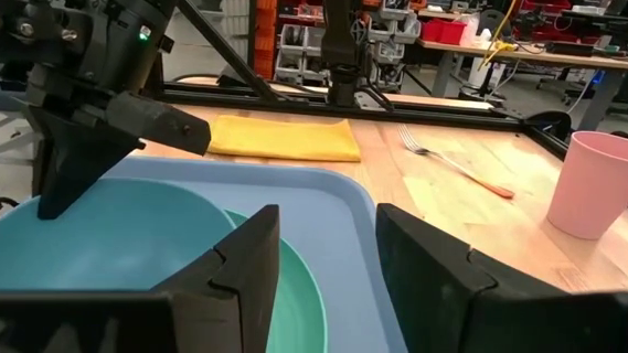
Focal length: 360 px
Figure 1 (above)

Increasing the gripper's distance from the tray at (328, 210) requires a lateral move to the left.
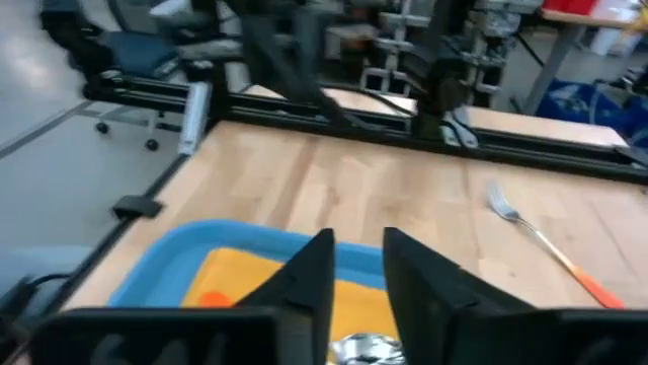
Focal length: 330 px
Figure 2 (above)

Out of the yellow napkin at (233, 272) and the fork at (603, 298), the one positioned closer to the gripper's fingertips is the yellow napkin.
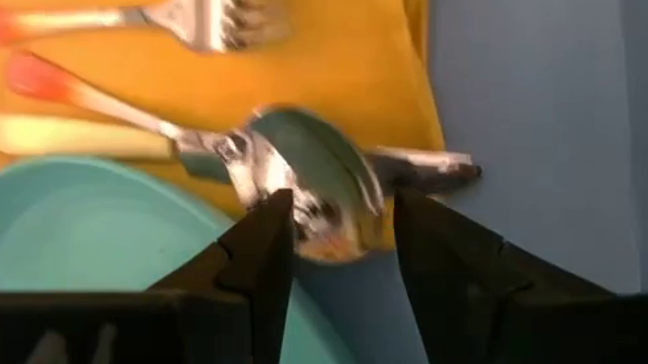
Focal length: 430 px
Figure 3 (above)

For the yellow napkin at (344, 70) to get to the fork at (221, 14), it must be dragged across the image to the left.
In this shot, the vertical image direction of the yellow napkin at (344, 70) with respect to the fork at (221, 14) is down.
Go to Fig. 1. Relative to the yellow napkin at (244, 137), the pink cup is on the right in the image.
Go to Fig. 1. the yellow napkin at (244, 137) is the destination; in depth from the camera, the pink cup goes farther
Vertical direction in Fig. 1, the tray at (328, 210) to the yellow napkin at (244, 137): up.
